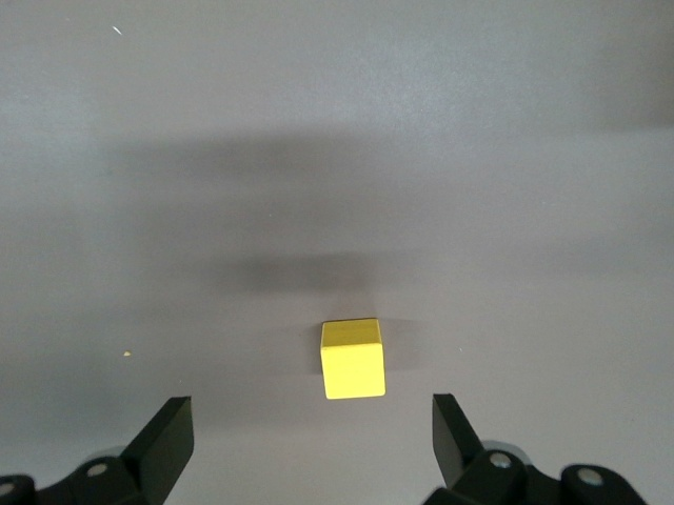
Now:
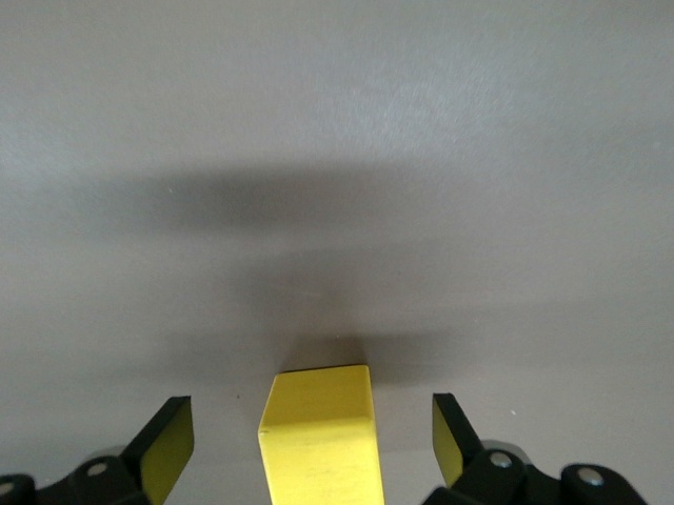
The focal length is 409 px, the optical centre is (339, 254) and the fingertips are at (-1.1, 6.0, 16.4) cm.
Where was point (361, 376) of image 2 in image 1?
[374, 324]
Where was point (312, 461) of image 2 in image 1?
[349, 364]
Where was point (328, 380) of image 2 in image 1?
[355, 325]
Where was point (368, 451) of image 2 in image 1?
[379, 360]
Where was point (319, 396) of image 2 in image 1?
[351, 333]
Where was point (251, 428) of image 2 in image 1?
[310, 354]
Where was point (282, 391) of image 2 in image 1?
[329, 331]
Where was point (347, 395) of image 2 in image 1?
[367, 333]
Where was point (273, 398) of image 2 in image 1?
[325, 334]
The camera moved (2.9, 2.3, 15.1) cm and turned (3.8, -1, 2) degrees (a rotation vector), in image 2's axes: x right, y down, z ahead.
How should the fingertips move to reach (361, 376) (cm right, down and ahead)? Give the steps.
Same point in image 1: (374, 324)
Lens distortion: small
With the camera's turn undone = (374, 324) rotated by (-3.8, 1, -2) degrees = (385, 351)
Shift in y = 351 - 376 = -25 px
Pixels from centre = 351 - 254 = 97 px
Depth = (focal length * move down - pixels from centre * move ahead) / shift = (409 * 2.3 - 97 * 15.1) / (-25) = (940.7 - 1464.7) / (-25) = -524 / (-25) = 21.0 cm
Right of the camera = (x - centre x) * depth / focal length = (361 - 339) * 21.0 / 409 = 1.1 cm
Down from the camera = (y - centre y) * depth / focal length = (376 - 254) * 21.0 / 409 = 6.3 cm
From the fingertips = (right, down, depth) - fingertips = (1.1, 6.3, 21.0) - (-1.1, 6.0, 16.4) = (2.2, 0.3, 4.6) cm
Would closing now pinch that exact spot? no
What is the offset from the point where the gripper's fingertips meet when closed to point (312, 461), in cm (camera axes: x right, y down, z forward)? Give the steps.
Same point in image 1: (349, 364)
Lens distortion: small
With the camera's turn undone = (349, 364) rotated by (-3.8, 1, -2) degrees = (361, 393)
Shift in y = 393 - 461 = -68 px
Pixels from centre = 393 - 254 = 139 px
Depth = (focal length * move down - pixels from centre * move ahead) / shift = (409 * 2.3 - 139 * 15.1) / (-68) = (940.7 - 2098.9) / (-68) = -1158.2 / (-68) = 17.0 cm
Right of the camera = (x - centre x) * depth / focal length = (312 - 339) * 17.0 / 409 = -1.1 cm
Down from the camera = (y - centre y) * depth / focal length = (461 - 254) * 17.0 / 409 = 8.6 cm
From the fingertips = (right, down, depth) - fingertips = (-1.1, 8.6, 17.0) - (-1.1, 6.0, 16.4) = (0.0, 2.6, 0.6) cm
Would closing now pinch that exact spot? no
